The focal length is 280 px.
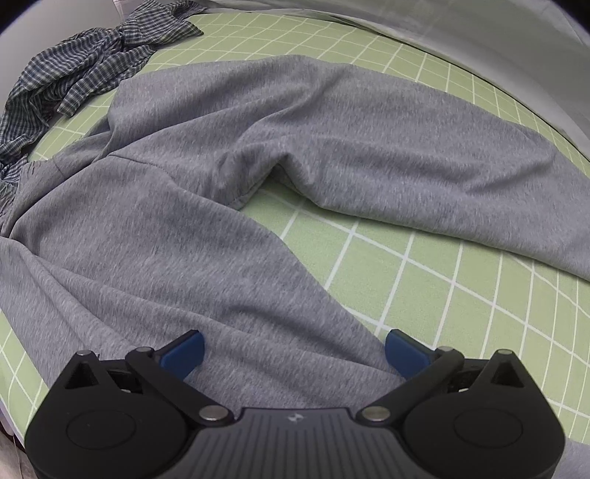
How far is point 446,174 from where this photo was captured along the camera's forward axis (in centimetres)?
19.0

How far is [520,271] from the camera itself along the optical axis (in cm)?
17.2

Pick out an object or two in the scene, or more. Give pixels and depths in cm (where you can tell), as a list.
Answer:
- crumpled blue plaid shirt (92, 67)
- green checked sheet (442, 295): 16.7 cm

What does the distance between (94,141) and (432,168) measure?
0.290 m

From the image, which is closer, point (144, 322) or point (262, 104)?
point (144, 322)

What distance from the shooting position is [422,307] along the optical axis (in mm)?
165

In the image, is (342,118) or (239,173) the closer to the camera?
(239,173)

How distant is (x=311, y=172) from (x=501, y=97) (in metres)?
0.363

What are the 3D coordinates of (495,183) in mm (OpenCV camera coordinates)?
(177, -74, 189)

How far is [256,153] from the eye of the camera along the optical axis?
17.5 centimetres

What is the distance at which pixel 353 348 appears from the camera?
140 mm

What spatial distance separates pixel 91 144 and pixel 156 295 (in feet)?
0.531

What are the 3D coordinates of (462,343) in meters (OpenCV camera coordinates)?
(0.111, 0.052, 0.155)

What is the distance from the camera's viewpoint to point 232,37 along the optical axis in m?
0.300

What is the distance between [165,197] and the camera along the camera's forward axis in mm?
154

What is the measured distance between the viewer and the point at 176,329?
0.453ft

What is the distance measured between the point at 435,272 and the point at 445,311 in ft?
0.091

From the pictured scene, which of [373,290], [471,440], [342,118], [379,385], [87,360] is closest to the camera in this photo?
[471,440]
